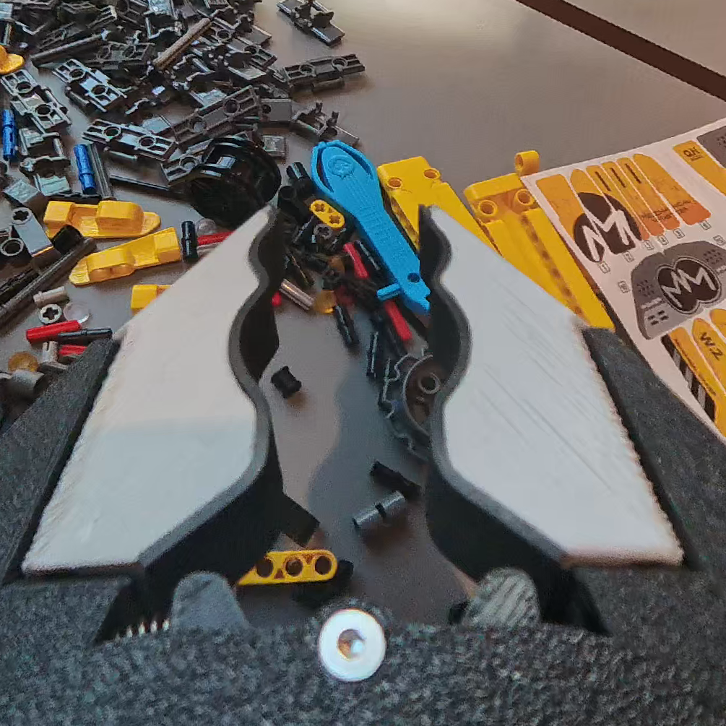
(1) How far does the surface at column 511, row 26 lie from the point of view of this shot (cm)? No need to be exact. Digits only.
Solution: 29
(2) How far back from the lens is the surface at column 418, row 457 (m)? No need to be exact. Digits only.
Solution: 0.19
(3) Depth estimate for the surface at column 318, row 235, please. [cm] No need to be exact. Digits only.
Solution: 22
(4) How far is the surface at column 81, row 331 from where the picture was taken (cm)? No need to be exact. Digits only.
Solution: 19
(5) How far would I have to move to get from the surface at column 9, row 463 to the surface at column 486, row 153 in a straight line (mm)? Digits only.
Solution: 229
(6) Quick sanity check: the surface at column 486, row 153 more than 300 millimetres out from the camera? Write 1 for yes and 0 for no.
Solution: 0
